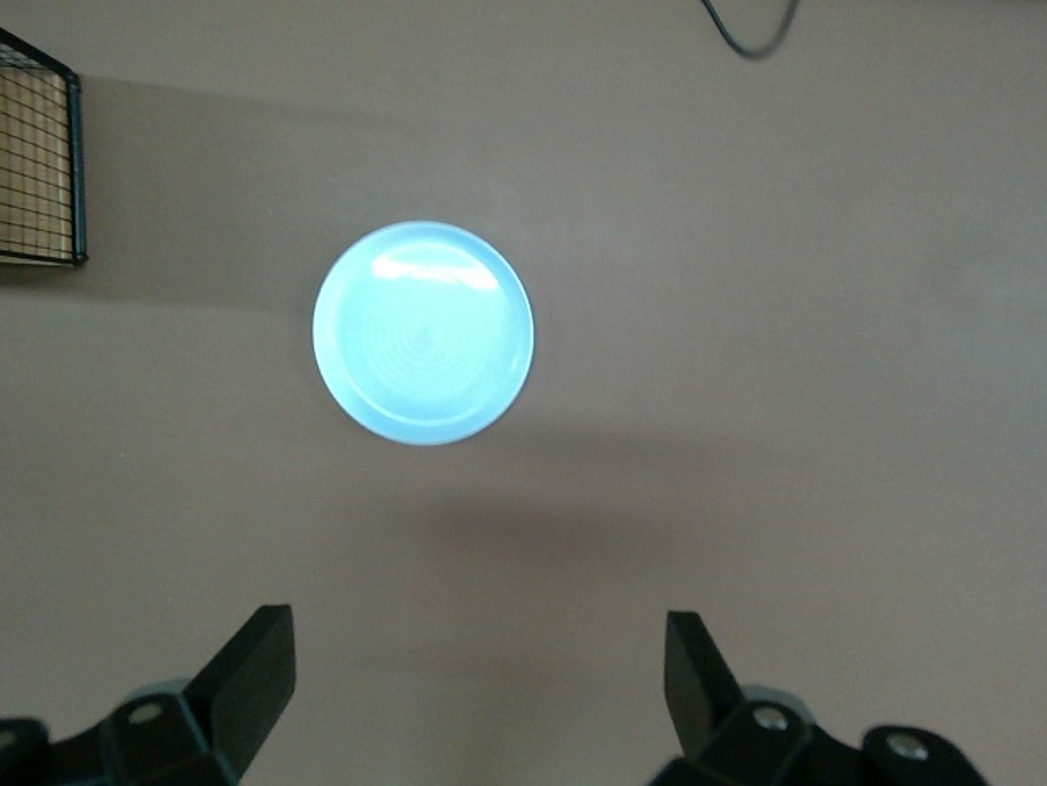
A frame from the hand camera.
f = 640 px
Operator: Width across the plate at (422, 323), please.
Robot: 7.4 in
